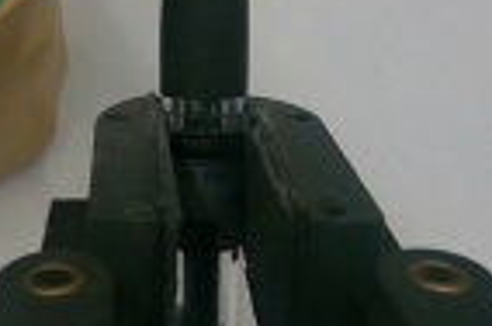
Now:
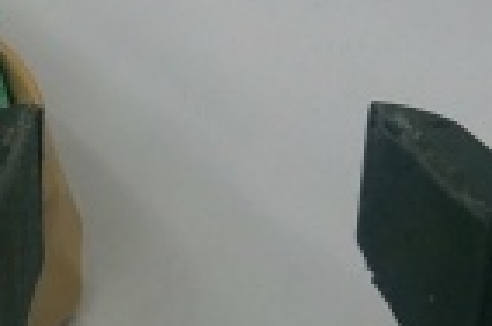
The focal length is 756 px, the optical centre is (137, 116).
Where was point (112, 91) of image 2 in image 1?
out of view
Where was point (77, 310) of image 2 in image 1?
[45, 150]
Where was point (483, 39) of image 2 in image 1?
out of view
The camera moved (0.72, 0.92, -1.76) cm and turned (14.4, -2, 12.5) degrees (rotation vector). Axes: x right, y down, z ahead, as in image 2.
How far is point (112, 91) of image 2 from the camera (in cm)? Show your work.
Match in image 1: out of view, so can't triangulate
Depth by eye ≈ 27.8 cm
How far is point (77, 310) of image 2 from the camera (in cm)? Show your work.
Match in image 1: (45, 150)
Lens distortion: small
Corrected for the turn = (45, 150) rotated by (-14.4, 2, -12.5) degrees = (99, 362)
Disparity in y = 362 - 310 = 52 px
Pixels from centre = 362 - 116 = 246 px
Depth = (focal length · move down - pixels from centre · move ahead) / disparity = (756 · 0.92 - 246 · (-1.76)) / 52 = (695.52 - (-432.96)) / 52 = 1128.48 / 52 = 21.7 cm
